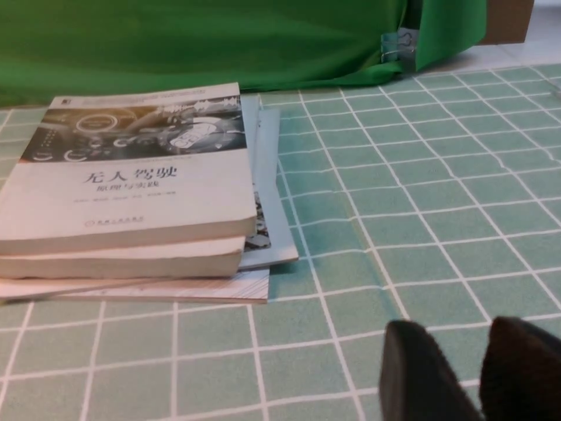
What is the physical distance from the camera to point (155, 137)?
433 millimetres

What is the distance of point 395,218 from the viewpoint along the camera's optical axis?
1.258 feet

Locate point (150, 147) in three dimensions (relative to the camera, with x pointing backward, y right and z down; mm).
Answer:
(-418, -103, -50)

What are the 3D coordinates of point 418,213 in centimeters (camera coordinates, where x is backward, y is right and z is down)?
(-38.9, 10.0, 0.2)

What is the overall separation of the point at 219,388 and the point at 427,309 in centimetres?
12.8

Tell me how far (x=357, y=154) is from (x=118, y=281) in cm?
23.2

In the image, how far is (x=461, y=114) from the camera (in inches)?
20.11

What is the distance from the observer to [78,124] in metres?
0.458

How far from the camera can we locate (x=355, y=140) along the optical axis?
1.580 feet

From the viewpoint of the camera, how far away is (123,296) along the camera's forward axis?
32.9cm

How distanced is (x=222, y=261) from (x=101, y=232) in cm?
7.9

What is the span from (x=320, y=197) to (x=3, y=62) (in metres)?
0.403

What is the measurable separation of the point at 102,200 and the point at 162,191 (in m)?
0.041

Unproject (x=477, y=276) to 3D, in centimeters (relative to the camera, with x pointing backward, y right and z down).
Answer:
(-33.1, 12.1, 4.1)

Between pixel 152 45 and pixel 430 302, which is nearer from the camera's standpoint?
pixel 430 302

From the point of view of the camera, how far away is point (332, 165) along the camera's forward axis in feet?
1.473

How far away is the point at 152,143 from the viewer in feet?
1.389

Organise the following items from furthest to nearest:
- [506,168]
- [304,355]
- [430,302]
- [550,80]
1. [550,80]
2. [506,168]
3. [430,302]
4. [304,355]

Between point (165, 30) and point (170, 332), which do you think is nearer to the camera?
point (170, 332)

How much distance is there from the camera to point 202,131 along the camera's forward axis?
17.08 inches

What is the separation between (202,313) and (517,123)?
342 millimetres

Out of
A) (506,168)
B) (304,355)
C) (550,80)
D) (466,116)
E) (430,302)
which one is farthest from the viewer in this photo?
(550,80)
